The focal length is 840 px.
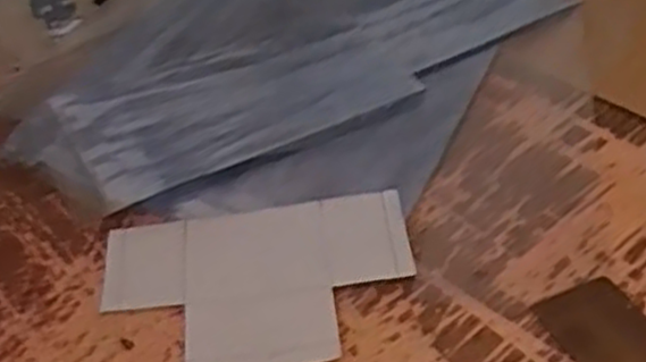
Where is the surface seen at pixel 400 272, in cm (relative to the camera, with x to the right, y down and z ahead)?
(4.1, 4.9, 45.9)

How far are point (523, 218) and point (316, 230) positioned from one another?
124 mm

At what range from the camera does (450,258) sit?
0.48 m

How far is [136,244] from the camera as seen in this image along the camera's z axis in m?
0.49

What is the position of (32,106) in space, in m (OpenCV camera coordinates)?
(-0.199, -0.051, 0.565)

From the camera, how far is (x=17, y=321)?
0.45m

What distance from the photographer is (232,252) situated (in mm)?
476

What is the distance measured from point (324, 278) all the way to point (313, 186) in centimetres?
7.8

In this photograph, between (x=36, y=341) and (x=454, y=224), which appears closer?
(x=36, y=341)

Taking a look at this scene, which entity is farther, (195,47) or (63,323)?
(195,47)

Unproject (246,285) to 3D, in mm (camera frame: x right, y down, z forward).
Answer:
(-42, 56, 459)

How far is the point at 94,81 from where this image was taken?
574mm

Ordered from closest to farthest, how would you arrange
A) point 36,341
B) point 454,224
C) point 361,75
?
point 36,341 < point 454,224 < point 361,75

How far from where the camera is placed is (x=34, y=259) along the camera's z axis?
483 millimetres

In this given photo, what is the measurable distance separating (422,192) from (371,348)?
0.12m

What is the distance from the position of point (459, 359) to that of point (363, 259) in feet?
0.24

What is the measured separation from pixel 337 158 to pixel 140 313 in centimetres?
15.7

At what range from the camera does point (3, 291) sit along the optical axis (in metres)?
0.46

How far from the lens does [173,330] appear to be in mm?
443

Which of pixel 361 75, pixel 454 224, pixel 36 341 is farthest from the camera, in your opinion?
pixel 361 75

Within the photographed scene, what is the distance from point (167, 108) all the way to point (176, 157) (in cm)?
4.6

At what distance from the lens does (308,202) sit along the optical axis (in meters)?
0.49

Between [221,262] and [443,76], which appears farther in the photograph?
[443,76]
